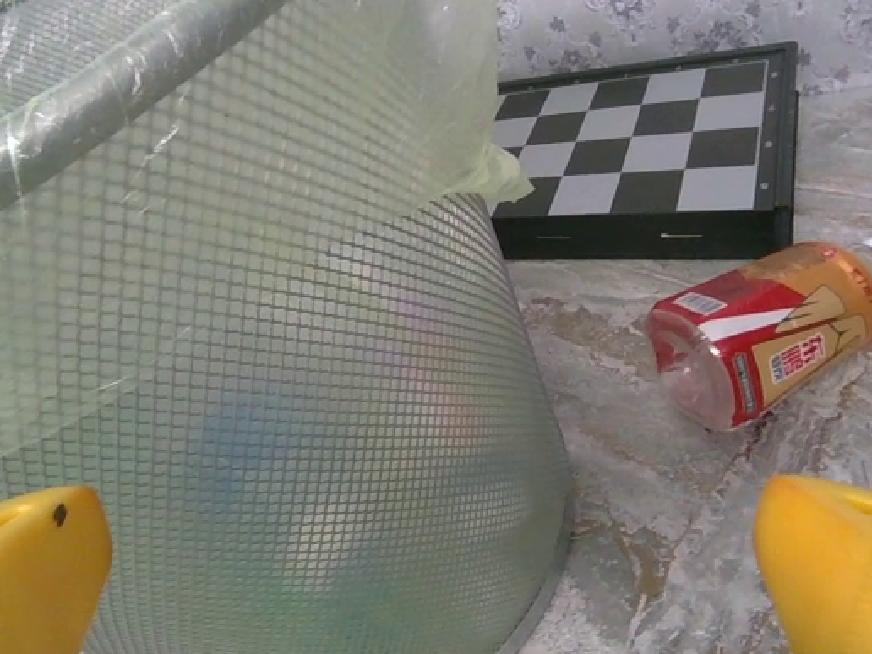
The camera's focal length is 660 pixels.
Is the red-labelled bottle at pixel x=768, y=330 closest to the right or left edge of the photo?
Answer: Right.
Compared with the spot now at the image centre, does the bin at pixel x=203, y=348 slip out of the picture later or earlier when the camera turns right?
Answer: Earlier.
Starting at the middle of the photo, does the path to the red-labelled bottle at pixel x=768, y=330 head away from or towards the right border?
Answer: Towards.
